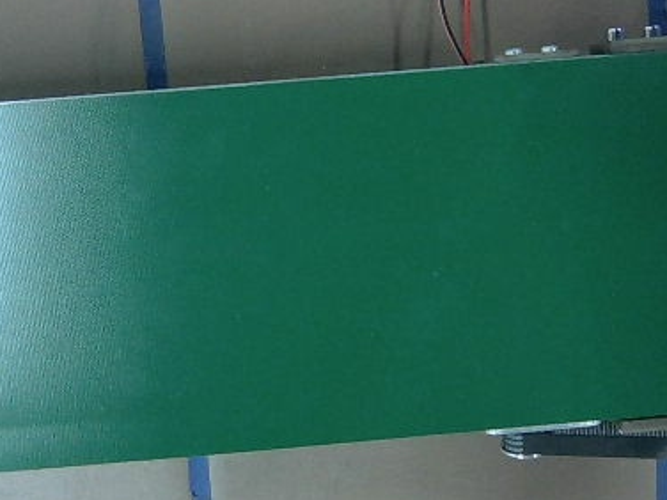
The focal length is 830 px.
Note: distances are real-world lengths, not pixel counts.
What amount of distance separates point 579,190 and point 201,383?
171 millimetres

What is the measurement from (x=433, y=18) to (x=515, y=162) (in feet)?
0.319

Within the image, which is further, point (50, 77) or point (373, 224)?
point (50, 77)

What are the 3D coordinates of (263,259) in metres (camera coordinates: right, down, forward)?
(-0.028, 0.004, 0.330)

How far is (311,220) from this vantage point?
0.327 meters

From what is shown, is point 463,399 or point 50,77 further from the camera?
point 50,77

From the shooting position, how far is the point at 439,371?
338mm

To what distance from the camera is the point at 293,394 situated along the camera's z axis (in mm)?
338

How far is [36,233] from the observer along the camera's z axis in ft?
1.068

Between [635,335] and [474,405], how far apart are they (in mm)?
72

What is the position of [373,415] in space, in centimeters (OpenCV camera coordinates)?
(1.6, 6.8, 34.0)

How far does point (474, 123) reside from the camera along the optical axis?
322 mm

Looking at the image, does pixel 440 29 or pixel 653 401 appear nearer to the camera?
pixel 653 401

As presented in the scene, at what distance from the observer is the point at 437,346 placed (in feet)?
1.104

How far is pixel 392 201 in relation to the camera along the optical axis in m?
0.327

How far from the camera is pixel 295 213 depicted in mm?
327

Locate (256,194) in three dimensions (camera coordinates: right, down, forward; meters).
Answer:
(-0.030, -0.022, 0.325)

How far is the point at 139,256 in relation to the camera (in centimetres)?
32.8

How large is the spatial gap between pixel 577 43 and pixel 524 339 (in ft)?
0.486

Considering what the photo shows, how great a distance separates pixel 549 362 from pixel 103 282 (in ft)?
0.601

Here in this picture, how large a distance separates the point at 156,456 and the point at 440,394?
0.390 feet
